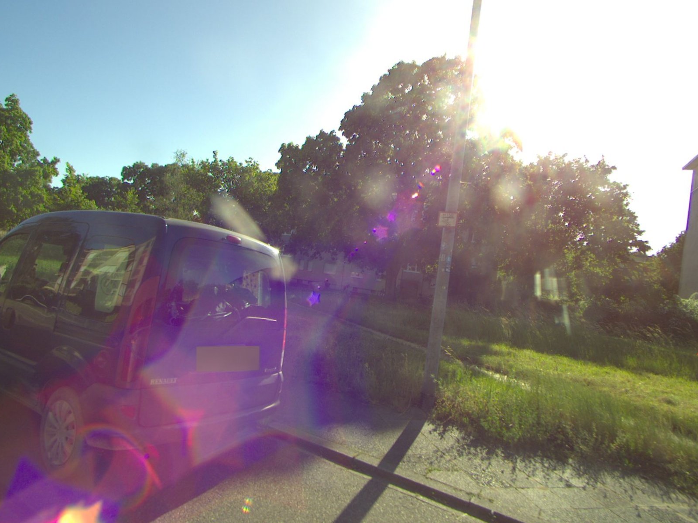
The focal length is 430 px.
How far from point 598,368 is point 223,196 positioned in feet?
111

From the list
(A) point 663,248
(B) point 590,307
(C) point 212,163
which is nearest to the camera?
(B) point 590,307

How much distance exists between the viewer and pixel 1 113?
123 feet

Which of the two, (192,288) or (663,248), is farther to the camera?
(663,248)

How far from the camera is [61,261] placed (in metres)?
3.14

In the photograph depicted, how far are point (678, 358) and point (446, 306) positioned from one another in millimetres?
10558

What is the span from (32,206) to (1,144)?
19.3 ft

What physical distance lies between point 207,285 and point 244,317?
1.59 feet

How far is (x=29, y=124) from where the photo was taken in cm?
3935

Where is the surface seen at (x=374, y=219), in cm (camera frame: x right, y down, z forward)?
(149, -237, 2560)

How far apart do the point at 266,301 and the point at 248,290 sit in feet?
0.71

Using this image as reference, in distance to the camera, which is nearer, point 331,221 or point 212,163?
point 331,221

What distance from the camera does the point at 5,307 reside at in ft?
10.7

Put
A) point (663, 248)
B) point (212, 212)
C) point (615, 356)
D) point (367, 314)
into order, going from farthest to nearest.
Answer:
point (663, 248)
point (212, 212)
point (367, 314)
point (615, 356)

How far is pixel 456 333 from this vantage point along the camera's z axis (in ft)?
43.4

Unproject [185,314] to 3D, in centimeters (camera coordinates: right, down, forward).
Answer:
(-122, 38, 315)

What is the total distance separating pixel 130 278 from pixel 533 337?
1300 centimetres

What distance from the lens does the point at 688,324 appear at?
29.6 meters

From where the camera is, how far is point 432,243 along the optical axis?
1015 inches

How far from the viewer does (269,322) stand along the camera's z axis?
3.42 metres

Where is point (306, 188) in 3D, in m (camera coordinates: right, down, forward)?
(-2.59, -4.21, 25.87)

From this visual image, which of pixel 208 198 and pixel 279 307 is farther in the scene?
pixel 208 198

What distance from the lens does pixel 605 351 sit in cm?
1252
